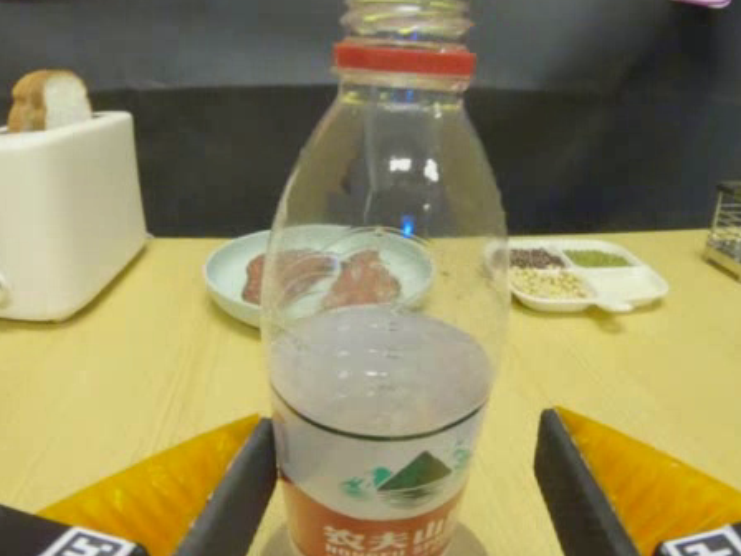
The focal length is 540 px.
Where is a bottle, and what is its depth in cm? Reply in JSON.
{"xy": [386, 250], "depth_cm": 10.5}
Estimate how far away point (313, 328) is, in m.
0.11
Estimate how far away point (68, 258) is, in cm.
34.3
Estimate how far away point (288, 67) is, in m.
0.59
